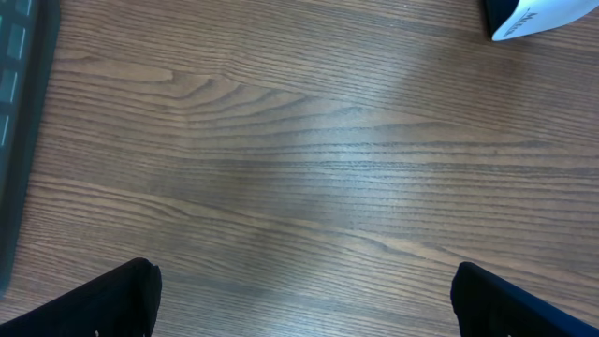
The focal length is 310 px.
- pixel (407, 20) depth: 296 millimetres
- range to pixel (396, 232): 298 millimetres
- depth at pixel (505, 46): 296 millimetres
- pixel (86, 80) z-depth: 296 millimetres
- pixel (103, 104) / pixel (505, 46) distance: 400 millimetres
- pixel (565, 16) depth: 267 millimetres
